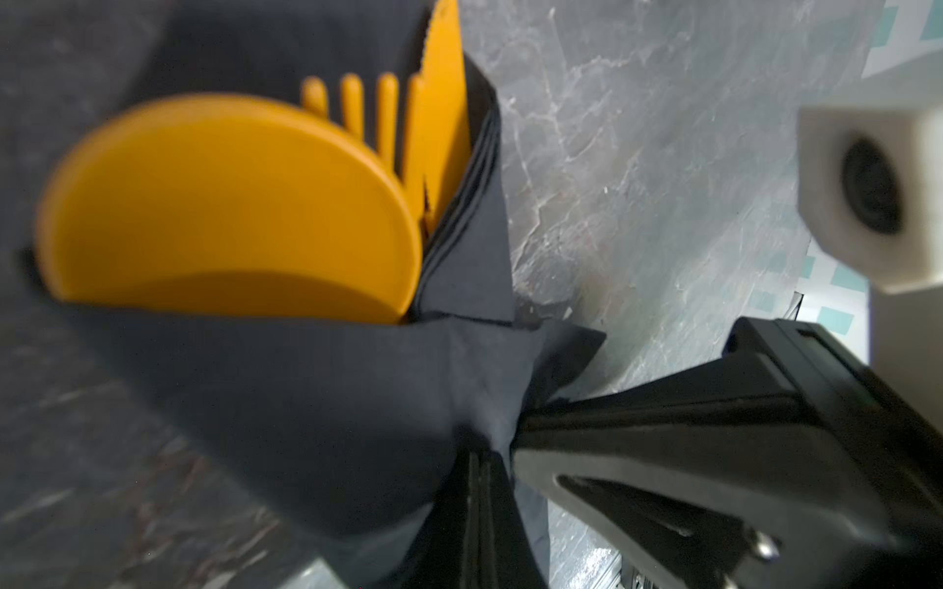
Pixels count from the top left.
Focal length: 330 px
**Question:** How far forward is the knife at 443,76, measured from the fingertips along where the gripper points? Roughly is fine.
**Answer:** 1 cm.

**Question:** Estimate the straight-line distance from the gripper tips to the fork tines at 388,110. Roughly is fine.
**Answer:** 9 cm.

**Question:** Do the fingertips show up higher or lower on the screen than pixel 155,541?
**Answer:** Higher.

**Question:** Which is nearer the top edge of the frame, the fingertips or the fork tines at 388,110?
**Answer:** The fork tines at 388,110.

